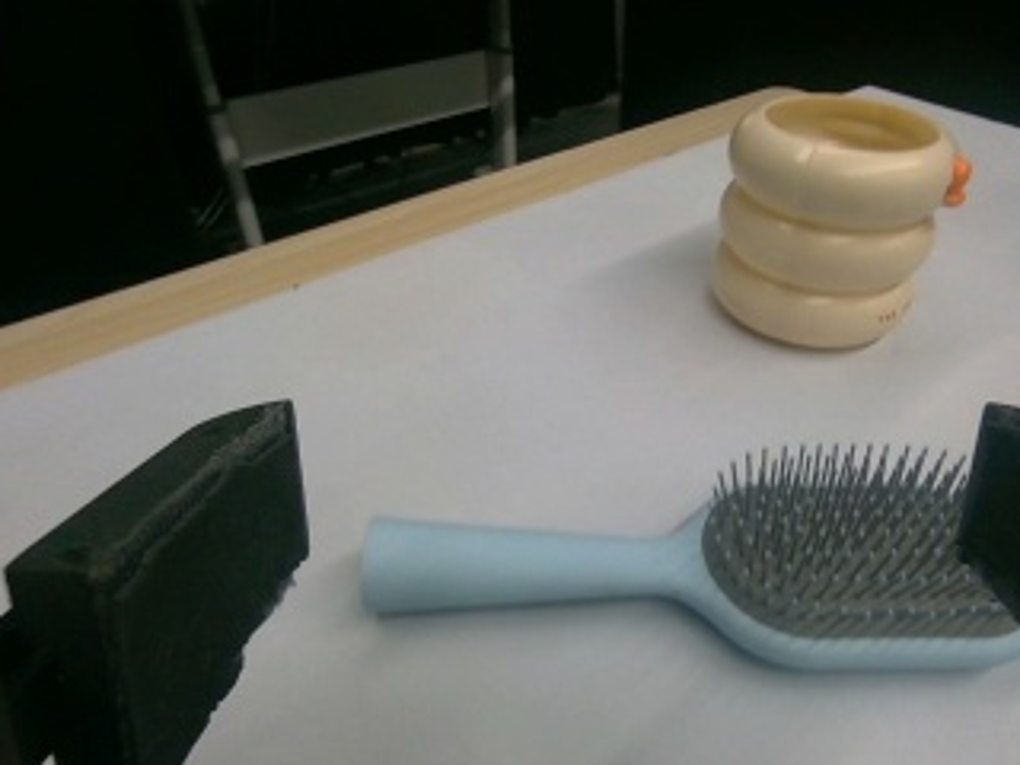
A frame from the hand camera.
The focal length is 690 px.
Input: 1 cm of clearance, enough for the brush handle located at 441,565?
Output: no
